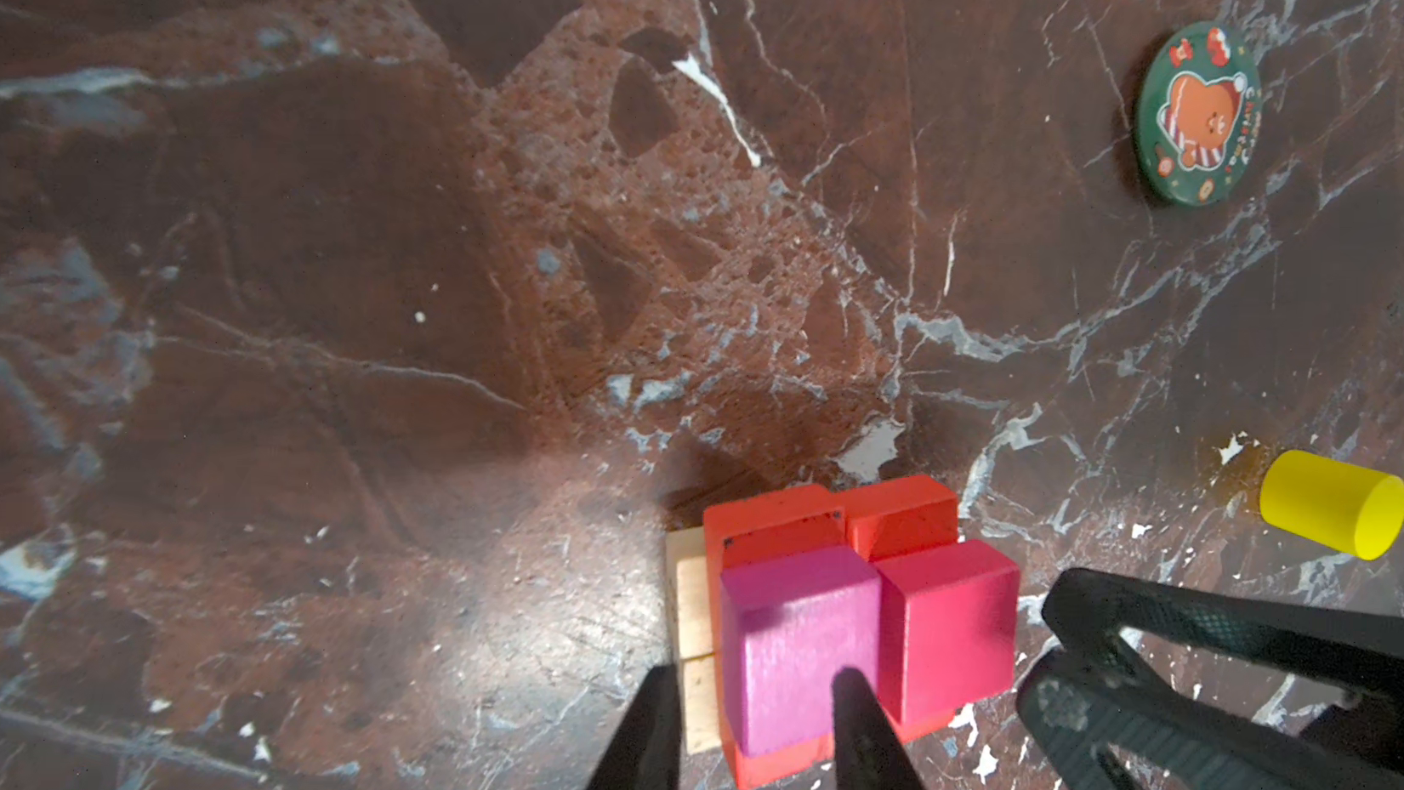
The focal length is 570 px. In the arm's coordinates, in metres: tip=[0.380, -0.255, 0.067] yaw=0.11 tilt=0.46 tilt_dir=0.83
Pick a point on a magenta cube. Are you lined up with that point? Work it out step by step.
Magenta cube: pixel (799, 645)
Spot straight below the gripper: (731, 654)
Gap right in the image ~ 0.012 m
Gap up in the image ~ 0.001 m
Image right, in the arm's axes = (cos(yaw), sin(yaw)) = (cos(0.11), sin(0.11)) = (0.994, 0.110)
Image up, in the arm's axes = (-sin(yaw), cos(yaw)) = (-0.110, 0.994)
Move = gap right * image right + gap up * image up = 0.012 * (0.994, 0.110) + 0.001 * (-0.110, 0.994) = (0.012, 0.002) m
Goal = tip + move = (0.380, -0.255) + (0.012, 0.002) = (0.392, -0.253) m
Length of the move = sqrt(0.012**2 + 0.002**2) = 0.012 m
Lined up (within 0.02 m)? 0.012 < 0.02, so yes
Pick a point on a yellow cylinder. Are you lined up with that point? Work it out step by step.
Yellow cylinder: pixel (1335, 504)
Spot straight below the gripper: (731, 654)
Gap right in the image ~ 0.234 m
Gap up in the image ~ -0.011 m, after correcting for the viewing angle (in raw pixels, the point is above the landing spot)
Image right, in the arm's axes = (cos(yaw), sin(yaw)) = (cos(0.11), sin(0.11)) = (0.994, 0.110)
Image up, in the arm's axes = (-sin(yaw), cos(yaw)) = (-0.110, 0.994)
Move = gap right * image right + gap up * image up = 0.234 * (0.994, 0.110) + (-0.011) * (-0.110, 0.994) = (0.234, 0.015) m
Goal = tip + move = (0.380, -0.255) + (0.234, 0.015) = (0.614, -0.240) m
Length of the move = sqrt(0.234**2 + 0.015**2) = 0.234 m
Lined up (within 0.02 m)? 0.234 >= 0.02, so no
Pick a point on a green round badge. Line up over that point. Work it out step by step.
Green round badge: pixel (1199, 113)
Spot straight below the gripper: (731, 654)
Gap right in the image ~ 0.156 m
Gap up in the image ~ 0.111 m
Image right, in the arm's axes = (cos(yaw), sin(yaw)) = (cos(0.11), sin(0.11)) = (0.994, 0.110)
Image up, in the arm's axes = (-sin(yaw), cos(yaw)) = (-0.110, 0.994)
Move = gap right * image right + gap up * image up = 0.156 * (0.994, 0.110) + 0.111 * (-0.110, 0.994) = (0.143, 0.127) m
Goal = tip + move = (0.380, -0.255) + (0.143, 0.127) = (0.523, -0.128) m
Length of the move = sqrt(0.143**2 + 0.127**2) = 0.191 m
Lined up to begin with (within 0.02 m)? 0.191 >= 0.02, so no
